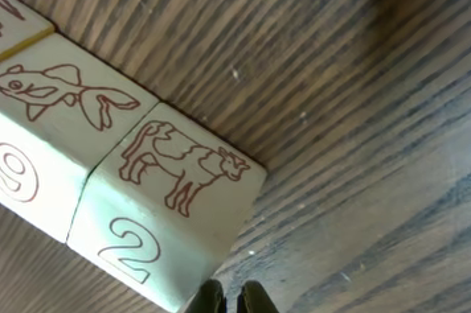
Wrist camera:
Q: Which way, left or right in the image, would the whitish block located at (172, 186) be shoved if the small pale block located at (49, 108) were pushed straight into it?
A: right
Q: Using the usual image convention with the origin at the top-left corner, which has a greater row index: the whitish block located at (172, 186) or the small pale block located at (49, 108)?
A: the whitish block
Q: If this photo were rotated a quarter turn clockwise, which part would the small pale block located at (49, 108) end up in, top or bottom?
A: top
